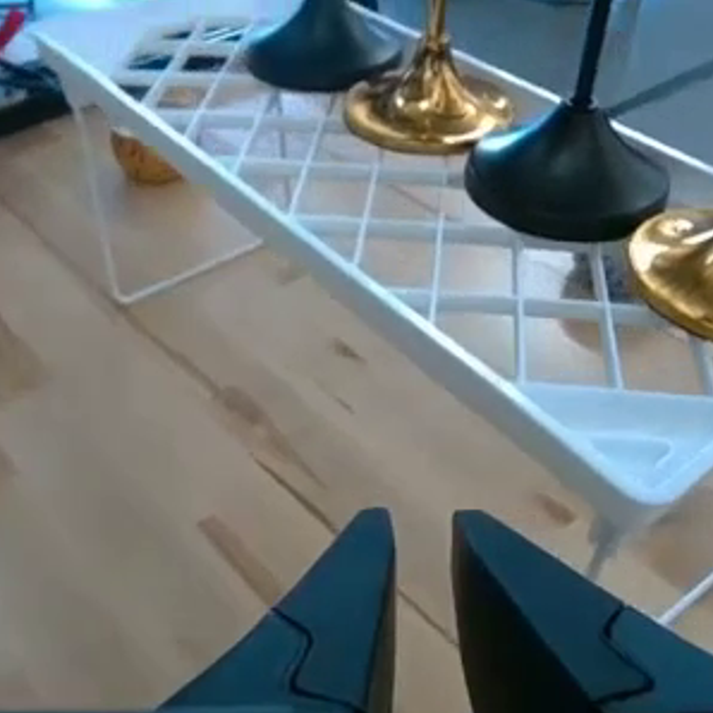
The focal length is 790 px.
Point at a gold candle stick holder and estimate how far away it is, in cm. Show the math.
Pixel: (424, 111)
Opposite edges: (352, 129), (455, 68)
Span in the image = sqrt((455 - 352)**2 + (129 - 68)**2) = 120 px
Physical span ~ 4.5 cm
Distance from the camera = focal length * physical span / span in the image = 790 * 4.5 / 120 = 29.6 cm
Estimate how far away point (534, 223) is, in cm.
25.2
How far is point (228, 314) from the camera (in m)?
0.45
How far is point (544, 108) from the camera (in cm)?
30.2
